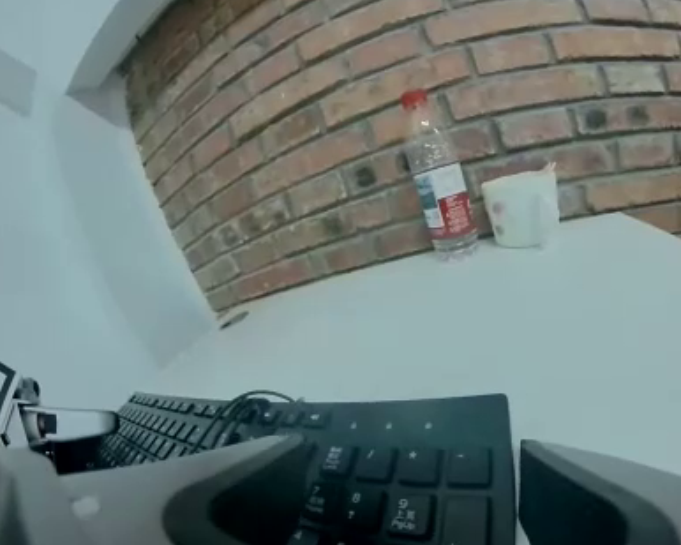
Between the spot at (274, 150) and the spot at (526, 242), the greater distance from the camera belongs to the spot at (274, 150).
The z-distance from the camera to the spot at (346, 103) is 39.3 cm.
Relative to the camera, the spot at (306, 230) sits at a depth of 49.9 cm.
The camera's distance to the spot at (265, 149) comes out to 47.3 cm.
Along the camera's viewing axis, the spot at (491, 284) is 23.3 cm out.
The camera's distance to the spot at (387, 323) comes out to 25.3 cm.
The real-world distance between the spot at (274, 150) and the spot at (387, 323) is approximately 37.6 cm.
